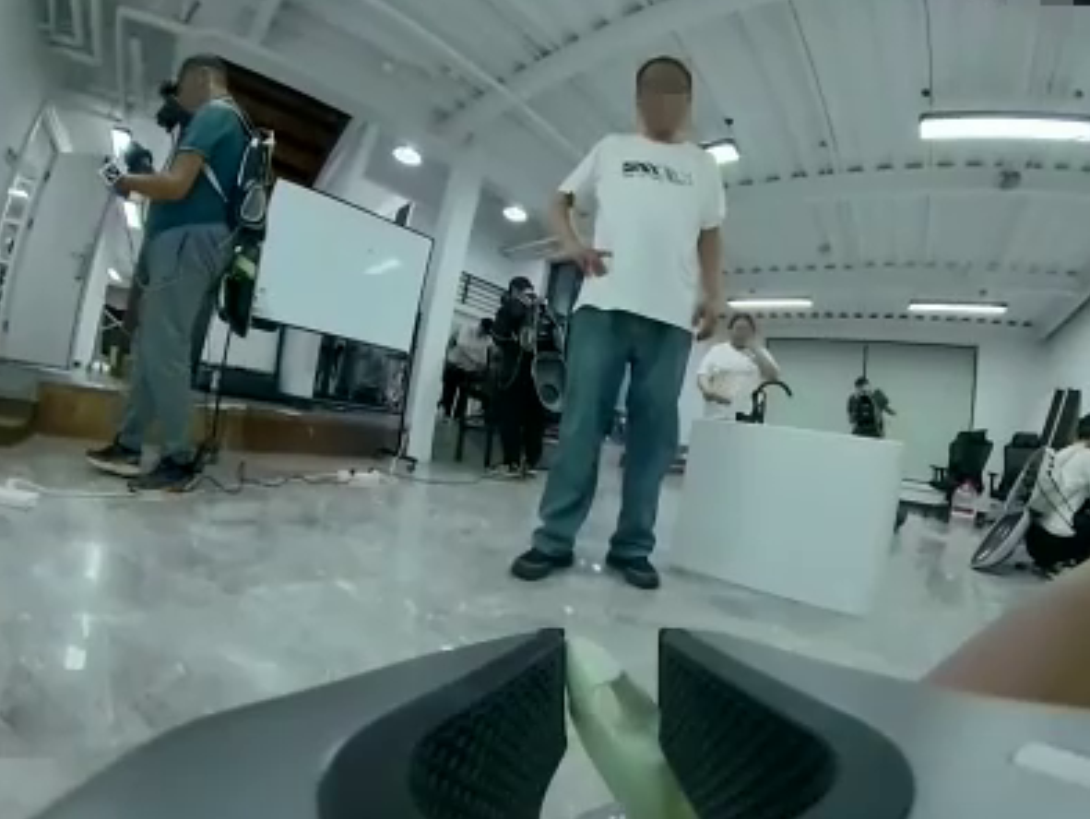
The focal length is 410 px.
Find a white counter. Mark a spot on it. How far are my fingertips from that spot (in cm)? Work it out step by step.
Where the fingertips would meet: at (636, 624), depth ≈ 11.0 cm
White counter: at (784, 516), depth ≈ 129.2 cm
Ahead = object depth − fingertip depth = 129.2 − 11.0 = 118.2 cm
Right of the fingertips ≈ 57.2 cm
Down from the fingertips ≈ 21.9 cm
Distance = √(ahead² + right² + down²) = √(118.2² + 57.2² + 21.9²) = 133.1 cm
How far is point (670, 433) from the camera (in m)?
1.28
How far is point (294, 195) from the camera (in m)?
1.95
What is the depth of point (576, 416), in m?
1.24
